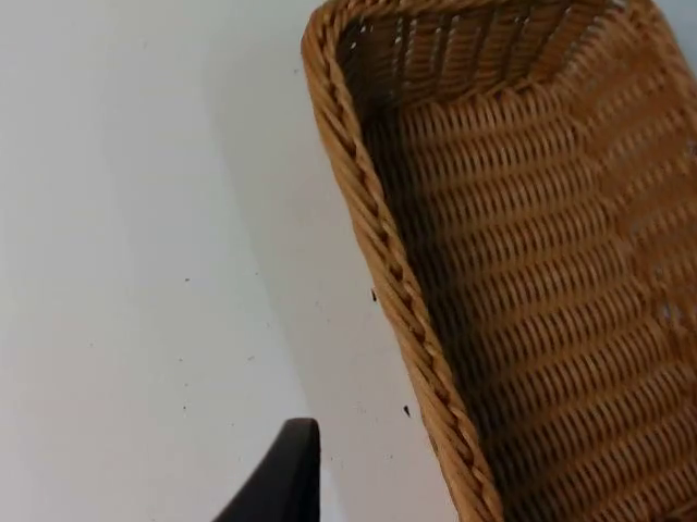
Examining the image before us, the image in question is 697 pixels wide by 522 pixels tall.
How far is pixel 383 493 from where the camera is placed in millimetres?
299

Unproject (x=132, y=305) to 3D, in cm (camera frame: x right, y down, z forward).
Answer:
(-9.5, 1.4, 28.9)

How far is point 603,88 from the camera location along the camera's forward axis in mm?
370

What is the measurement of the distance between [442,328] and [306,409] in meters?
0.07

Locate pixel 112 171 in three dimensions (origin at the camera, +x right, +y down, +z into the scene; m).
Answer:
(-0.109, -0.046, 0.305)

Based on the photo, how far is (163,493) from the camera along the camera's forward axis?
27.1 centimetres

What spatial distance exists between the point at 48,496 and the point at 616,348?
0.892 ft

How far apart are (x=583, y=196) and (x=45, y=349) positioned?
27.9 cm

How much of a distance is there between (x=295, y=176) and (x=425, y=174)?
0.07 m

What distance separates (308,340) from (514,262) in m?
0.12

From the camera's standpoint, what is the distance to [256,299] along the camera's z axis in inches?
12.08

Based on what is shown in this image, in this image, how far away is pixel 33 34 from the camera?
1.029 feet

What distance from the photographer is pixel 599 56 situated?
364 mm

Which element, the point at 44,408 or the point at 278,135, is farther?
the point at 278,135

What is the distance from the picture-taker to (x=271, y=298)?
30.9 cm

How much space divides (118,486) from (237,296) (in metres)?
0.09

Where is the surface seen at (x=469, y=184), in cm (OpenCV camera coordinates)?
(6.1, -4.6, 34.8)

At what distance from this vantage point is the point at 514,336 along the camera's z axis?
0.33m

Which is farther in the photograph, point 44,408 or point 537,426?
point 537,426

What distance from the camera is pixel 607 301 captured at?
1.158ft
